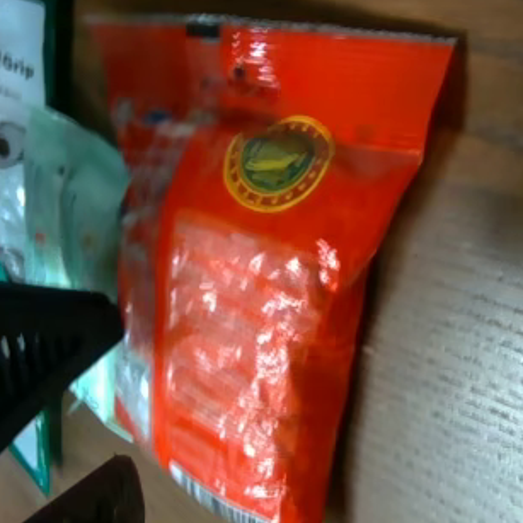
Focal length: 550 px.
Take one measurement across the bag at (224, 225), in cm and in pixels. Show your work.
Real size ~ 13.5 cm
Endpoints: (164, 465), (276, 24)
Size in the image = sqrt((276 - 164)**2 + (465 - 24)**2) = 455 px
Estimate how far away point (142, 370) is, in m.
0.173
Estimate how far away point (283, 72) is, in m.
0.138
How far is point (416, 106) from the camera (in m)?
0.124
